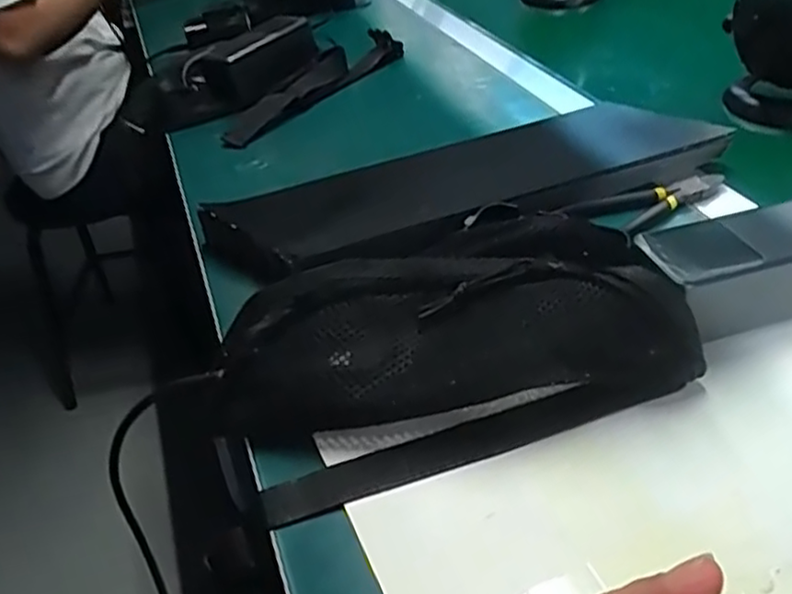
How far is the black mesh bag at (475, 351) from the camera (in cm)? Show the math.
Endpoints: (218, 427), (666, 277)
Real size ≈ 25.9 cm
Size in the image = √((666 − 218)² + (427 − 277)²) = 472 px
Focal length ≈ 680 px
Distance = focal length × real size / size in the image = 680 × 25.9 / 472 = 37.3 cm
